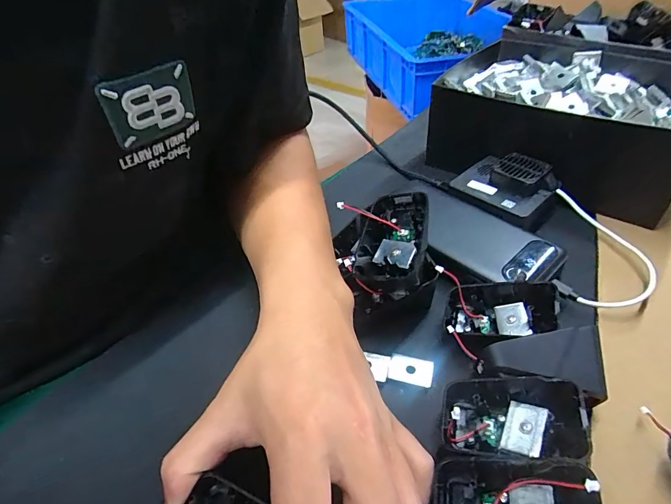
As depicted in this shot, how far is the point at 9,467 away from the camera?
0.726 ft

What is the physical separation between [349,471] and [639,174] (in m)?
0.353

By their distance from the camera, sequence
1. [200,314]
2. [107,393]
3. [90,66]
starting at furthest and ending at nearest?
[200,314]
[107,393]
[90,66]

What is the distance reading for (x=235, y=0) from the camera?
0.706 ft

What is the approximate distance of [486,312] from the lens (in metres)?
0.263

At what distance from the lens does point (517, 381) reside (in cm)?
20.2

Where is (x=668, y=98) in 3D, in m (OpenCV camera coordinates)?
(0.354, -0.161, 0.397)

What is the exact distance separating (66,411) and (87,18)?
0.218m

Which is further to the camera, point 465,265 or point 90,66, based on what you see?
point 465,265

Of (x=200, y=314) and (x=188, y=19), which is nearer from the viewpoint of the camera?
(x=188, y=19)

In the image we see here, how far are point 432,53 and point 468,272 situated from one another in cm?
128.2

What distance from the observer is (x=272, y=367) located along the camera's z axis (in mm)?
179

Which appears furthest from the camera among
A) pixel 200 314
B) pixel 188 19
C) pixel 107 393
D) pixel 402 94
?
pixel 402 94

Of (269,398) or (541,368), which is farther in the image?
(541,368)

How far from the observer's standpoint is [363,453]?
155mm

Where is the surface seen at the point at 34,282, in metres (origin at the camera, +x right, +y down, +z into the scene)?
(-0.155, 0.017, 0.213)

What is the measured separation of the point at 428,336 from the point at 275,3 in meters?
0.229

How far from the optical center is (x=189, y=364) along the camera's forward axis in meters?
0.269

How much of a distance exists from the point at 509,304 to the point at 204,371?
0.704ft

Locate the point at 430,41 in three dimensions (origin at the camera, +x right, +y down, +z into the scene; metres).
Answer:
(0.333, -0.714, 1.364)

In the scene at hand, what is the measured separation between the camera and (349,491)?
150mm

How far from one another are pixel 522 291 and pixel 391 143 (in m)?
0.304

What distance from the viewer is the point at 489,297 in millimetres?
267
